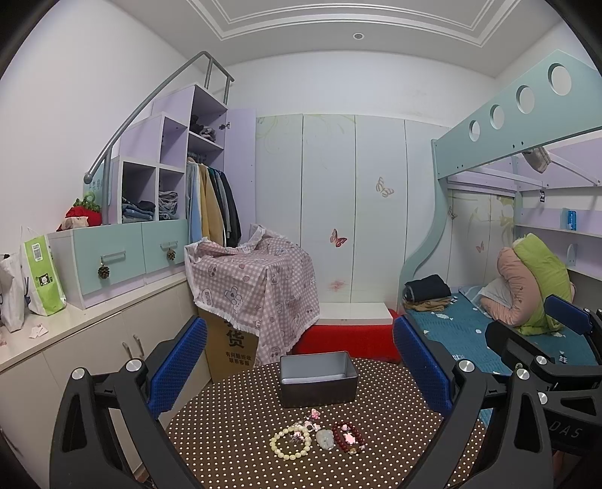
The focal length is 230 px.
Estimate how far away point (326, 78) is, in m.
1.56
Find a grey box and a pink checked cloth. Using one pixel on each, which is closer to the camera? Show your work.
Grey box: pixel (331, 386), depth: about 37.1 cm
Pink checked cloth: pixel (260, 286), depth: about 102.7 cm
Compare the depths: 37.1 < 102.7
Closer to the camera: grey box
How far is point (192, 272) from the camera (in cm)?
110.4
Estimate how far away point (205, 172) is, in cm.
132.4
